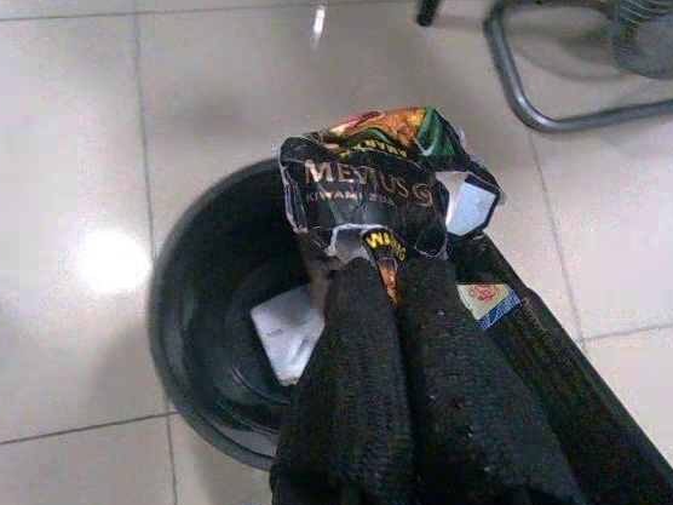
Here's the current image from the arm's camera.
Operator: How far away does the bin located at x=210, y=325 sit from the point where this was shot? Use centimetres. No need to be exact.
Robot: roughly 54 cm
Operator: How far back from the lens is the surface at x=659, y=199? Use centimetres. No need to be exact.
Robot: roughly 76 cm
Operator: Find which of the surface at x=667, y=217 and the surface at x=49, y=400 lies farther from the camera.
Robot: the surface at x=667, y=217
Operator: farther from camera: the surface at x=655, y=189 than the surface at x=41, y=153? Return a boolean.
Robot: true
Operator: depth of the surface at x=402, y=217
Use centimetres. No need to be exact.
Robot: roughly 11 cm
